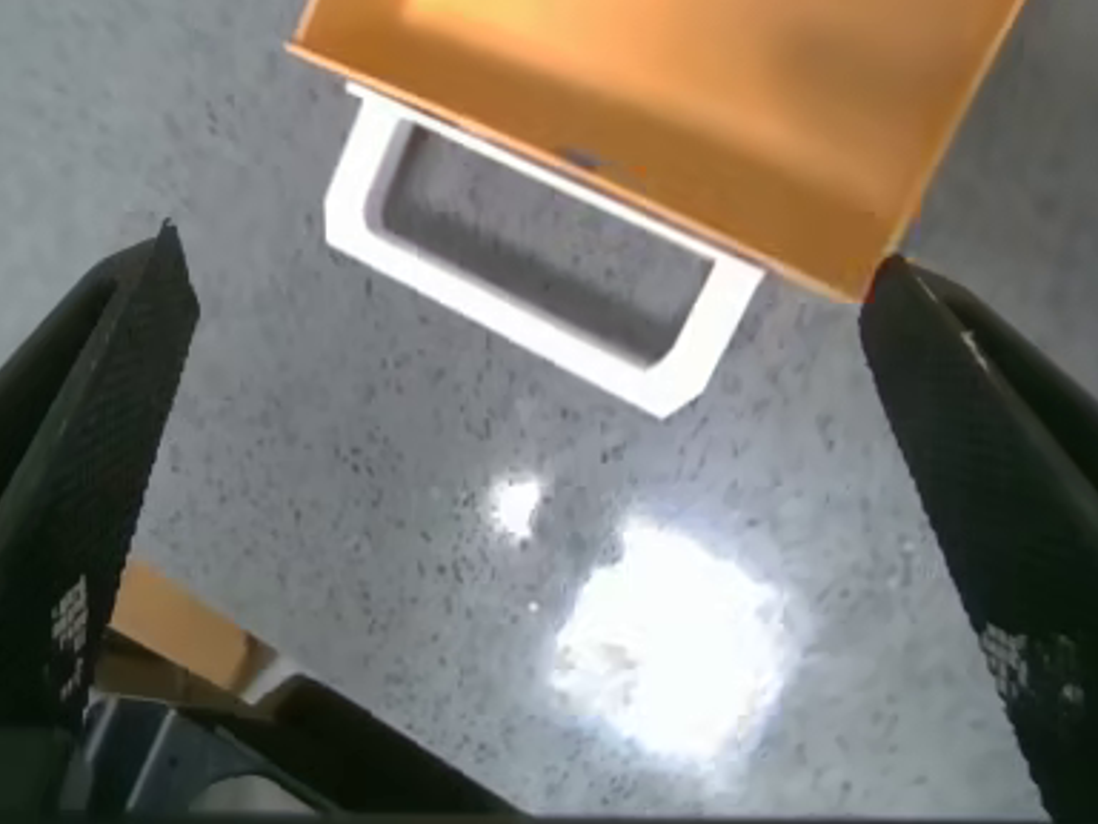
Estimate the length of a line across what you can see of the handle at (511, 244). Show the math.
True size: about 14.5 cm
Endpoints: (341, 159), (722, 350)
Size in the image = sqrt((722 - 341)^2 + (350 - 159)^2) = 426 px
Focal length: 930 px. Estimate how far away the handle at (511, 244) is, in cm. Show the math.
Depth = focal length * true size / size in the image = 930 * 14.5 / 426 = 31.7 cm
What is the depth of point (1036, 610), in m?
0.087
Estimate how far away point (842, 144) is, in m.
0.301
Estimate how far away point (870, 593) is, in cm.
31.1
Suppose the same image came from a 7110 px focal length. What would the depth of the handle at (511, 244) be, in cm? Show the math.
Depth = focal length * true size / size in the image = 7110 * 14.5 / 426 = 242.0 cm
